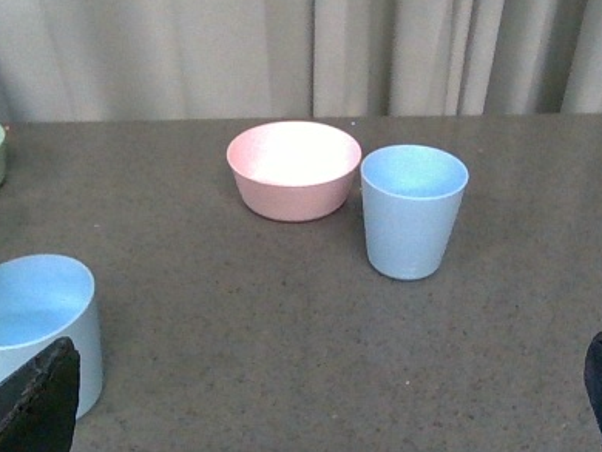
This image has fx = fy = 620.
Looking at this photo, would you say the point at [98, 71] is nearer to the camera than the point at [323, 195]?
no
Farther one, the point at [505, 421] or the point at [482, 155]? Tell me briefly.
The point at [482, 155] is farther.
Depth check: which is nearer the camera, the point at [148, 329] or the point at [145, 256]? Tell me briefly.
Should be the point at [148, 329].
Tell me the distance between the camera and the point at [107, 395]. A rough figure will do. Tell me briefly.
About 38 cm.
